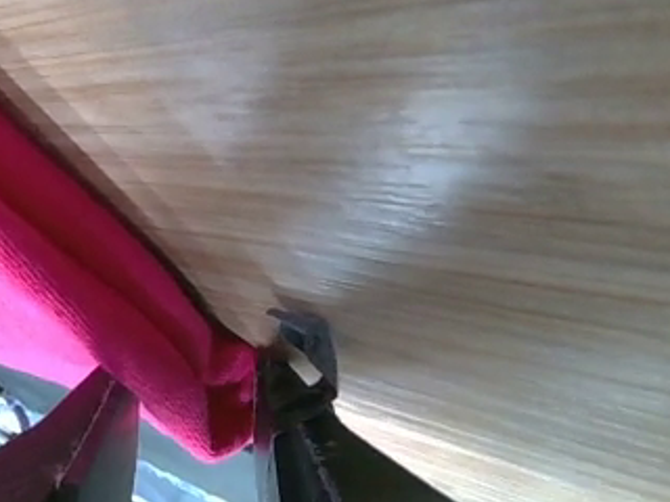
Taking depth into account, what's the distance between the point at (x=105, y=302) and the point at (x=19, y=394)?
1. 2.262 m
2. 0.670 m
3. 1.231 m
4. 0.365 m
4
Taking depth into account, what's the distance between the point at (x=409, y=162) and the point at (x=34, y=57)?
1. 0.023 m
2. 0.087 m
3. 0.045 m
3
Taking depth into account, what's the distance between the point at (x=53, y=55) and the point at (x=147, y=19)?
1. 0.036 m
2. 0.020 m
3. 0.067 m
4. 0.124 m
2
